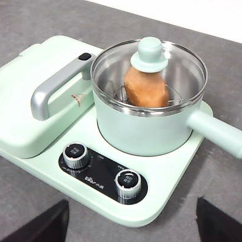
To be in line with the orange-brown potato at 145,87, the fingertips should slide 1.7 centimetres right.
To face the orange-brown potato at 145,87 head-on, the arm should shift in its camera frame up.
